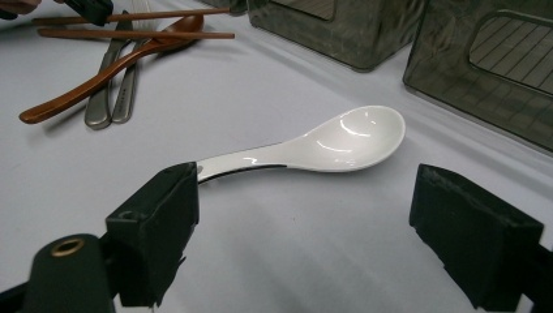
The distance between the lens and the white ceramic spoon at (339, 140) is 0.16m.
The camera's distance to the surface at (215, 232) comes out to 0.14m.
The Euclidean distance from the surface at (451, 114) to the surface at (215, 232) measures 0.16m.
